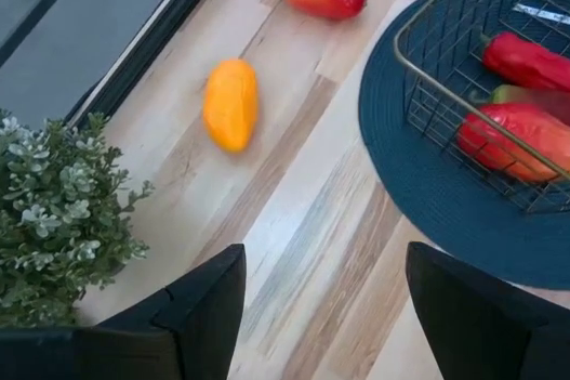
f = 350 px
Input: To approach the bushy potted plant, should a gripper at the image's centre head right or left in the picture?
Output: Left.
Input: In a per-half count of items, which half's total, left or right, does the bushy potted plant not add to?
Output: Right.
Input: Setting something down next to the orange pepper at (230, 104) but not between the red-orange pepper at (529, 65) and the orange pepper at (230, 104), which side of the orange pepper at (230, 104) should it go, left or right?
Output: Left.
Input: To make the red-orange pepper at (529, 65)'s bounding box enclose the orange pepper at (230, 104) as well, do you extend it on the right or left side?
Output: Left.
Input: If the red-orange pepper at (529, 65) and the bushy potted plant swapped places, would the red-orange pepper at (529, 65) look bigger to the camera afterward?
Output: Yes.
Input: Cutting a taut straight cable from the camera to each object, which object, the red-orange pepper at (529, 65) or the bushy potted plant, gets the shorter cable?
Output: The bushy potted plant.
